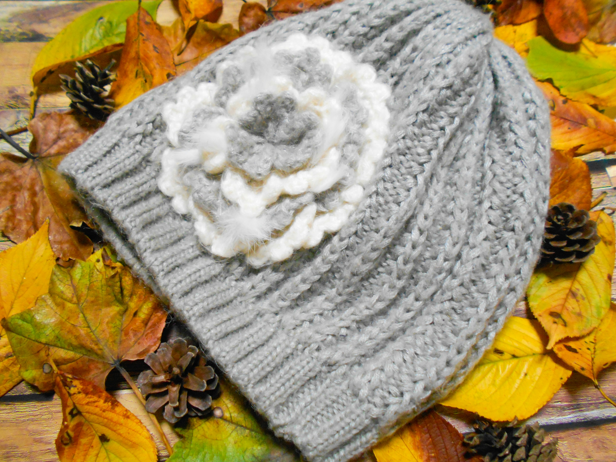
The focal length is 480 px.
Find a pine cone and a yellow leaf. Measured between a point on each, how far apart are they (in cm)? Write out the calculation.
Pine cone: at (178, 381), depth ≈ 25.9 cm
Yellow leaf: at (512, 375), depth ≈ 26.3 cm
Offset in the image plane ≈ 18.3 cm
Depth offset = 26.3 - 25.9 = 0.4 cm
Distance = √(offset in the image plane² + depth offset²) = √(18.3² + 0.4²) = 18.3 cm
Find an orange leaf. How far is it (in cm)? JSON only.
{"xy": [142, 59], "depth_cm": 29.8}
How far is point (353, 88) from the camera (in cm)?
25.6
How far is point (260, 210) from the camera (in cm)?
24.3
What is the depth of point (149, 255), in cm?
26.7
